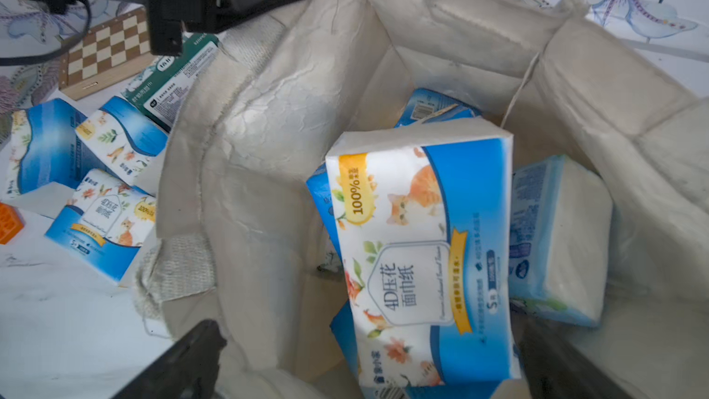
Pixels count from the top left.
How should the jaws travel relative to themselves to get to the cat-print pack at (x=421, y=181) (cm)? -> right: 2.4 centimeters, then up: 1.4 centimeters, then forward: 6.7 centimeters
do i go right to grab the bag at (x=684, y=235)? -> yes
Please give the horizontal and the vertical move that line up the jaws with the pale blue pack at (x=431, y=107). Report lengths in cm. -> right: 5.4 centimeters, then up: 0.3 centimeters
